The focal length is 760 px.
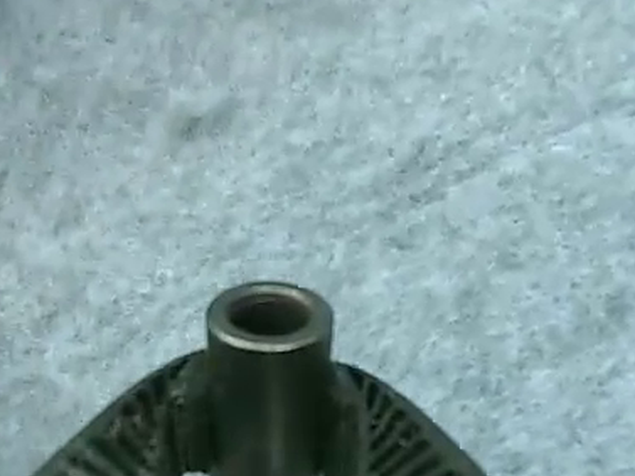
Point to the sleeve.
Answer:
[266,335]

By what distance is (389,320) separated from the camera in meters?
0.17

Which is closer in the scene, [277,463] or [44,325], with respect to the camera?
[277,463]

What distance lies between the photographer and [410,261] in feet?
0.55

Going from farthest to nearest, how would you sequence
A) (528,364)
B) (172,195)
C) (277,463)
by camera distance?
1. (172,195)
2. (528,364)
3. (277,463)

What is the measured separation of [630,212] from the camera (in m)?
0.16

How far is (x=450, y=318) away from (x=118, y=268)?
0.256 feet

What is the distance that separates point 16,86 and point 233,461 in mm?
126

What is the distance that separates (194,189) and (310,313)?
2.98 inches

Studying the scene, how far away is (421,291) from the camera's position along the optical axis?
0.17m

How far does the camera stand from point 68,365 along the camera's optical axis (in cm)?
17.8

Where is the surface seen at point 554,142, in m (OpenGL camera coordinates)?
(0.051, 0.021, -0.165)

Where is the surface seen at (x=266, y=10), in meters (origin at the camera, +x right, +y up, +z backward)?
(-0.012, 0.055, -0.183)

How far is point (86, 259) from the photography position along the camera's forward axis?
0.18m

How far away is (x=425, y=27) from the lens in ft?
0.57

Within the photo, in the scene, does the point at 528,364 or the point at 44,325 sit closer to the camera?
the point at 528,364

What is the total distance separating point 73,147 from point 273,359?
10.6 centimetres

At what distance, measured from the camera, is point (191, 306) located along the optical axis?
174 mm
